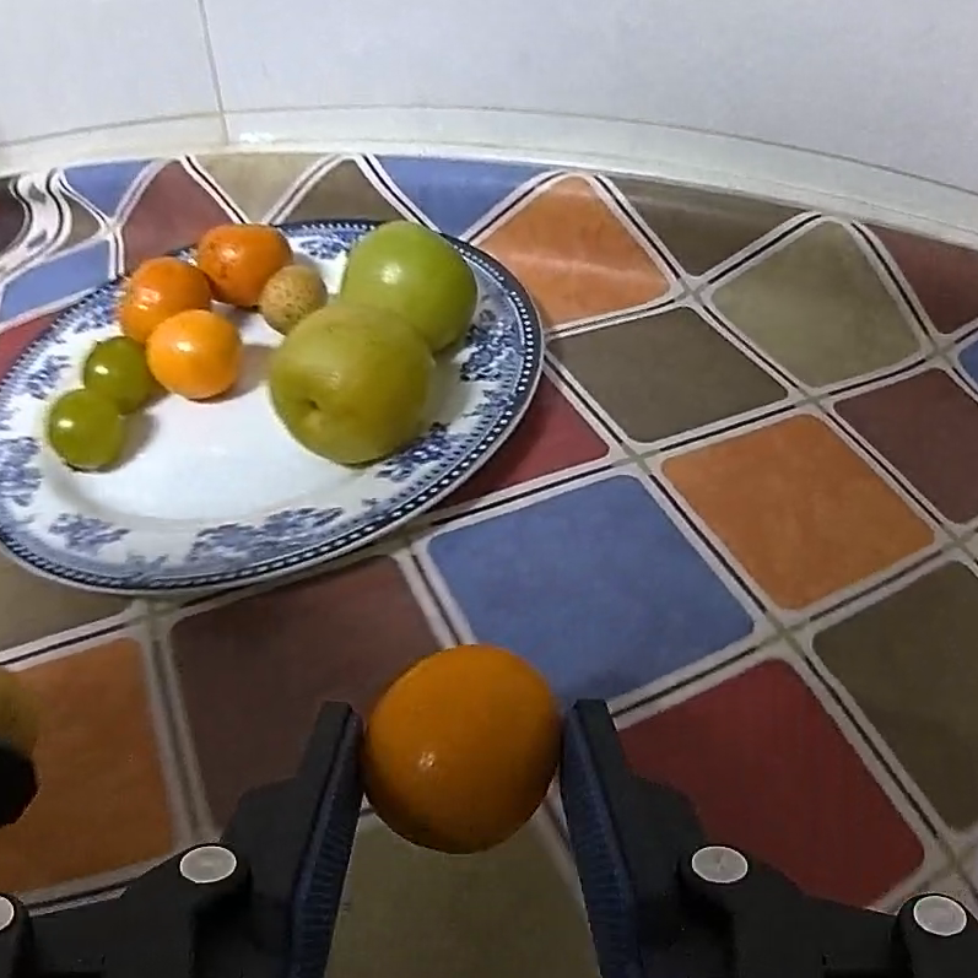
| depth at the orange at (460, 745) | 10.9 cm |
| the orange at (460, 745) width across | 3.0 cm |
